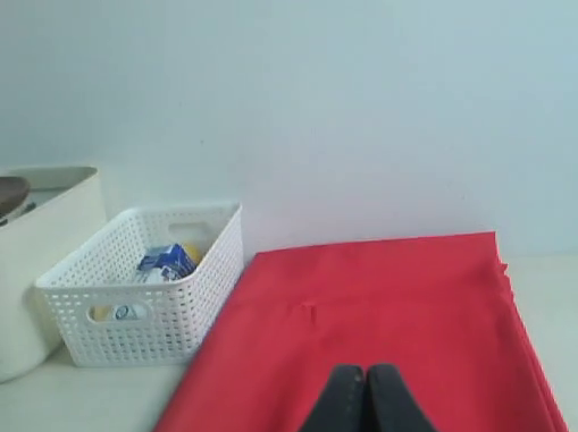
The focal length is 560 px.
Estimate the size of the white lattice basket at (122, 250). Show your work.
Real size ≈ 19.2 cm
Opposite edges: (42, 291), (234, 282)
Size in the image = √((234 - 42)² + (291 - 282)²) = 192 px
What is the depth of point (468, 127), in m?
0.626
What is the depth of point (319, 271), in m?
0.651
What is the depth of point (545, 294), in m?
0.609
